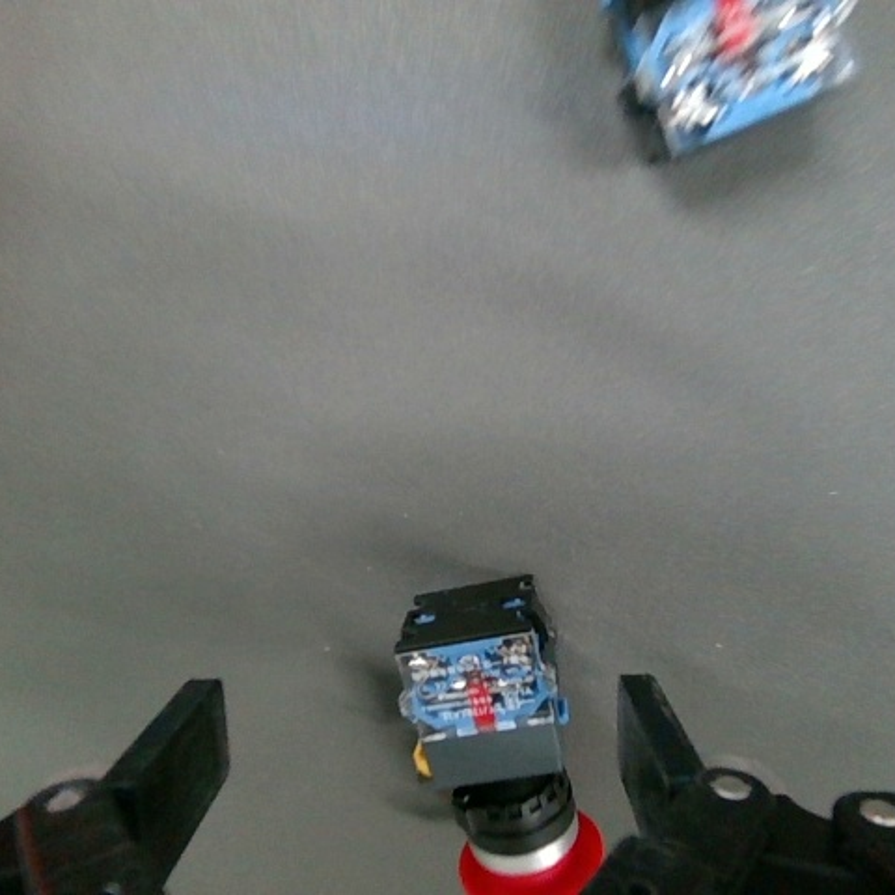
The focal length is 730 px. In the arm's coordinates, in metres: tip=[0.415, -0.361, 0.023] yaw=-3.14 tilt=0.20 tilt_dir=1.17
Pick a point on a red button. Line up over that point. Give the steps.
Red button: pixel (487, 716)
Spot straight below the gripper: (424, 728)
Offset right in the image ≈ 0.015 m
Offset up in the image ≈ 0.008 m
Image right, in the arm's axes = (cos(yaw), sin(yaw)) = (cos(-3.14), sin(-3.14)) = (-1.000, -0.002)
Image up, in the arm's axes = (-sin(yaw), cos(yaw)) = (0.002, -1.000)
Move = offset right * image right + offset up * image up = 0.015 * (-1.000, -0.002) + 0.008 * (0.002, -1.000) = (-0.015, -0.008) m
Goal = tip + move = (0.415, -0.361) + (-0.015, -0.008) = (0.400, -0.369) m
Length of the move = sqrt((-0.015)^2 + (-0.008)^2) = 0.017 m
Lined up before moving (within 0.02 m)? 0.017 < 0.02, so yes
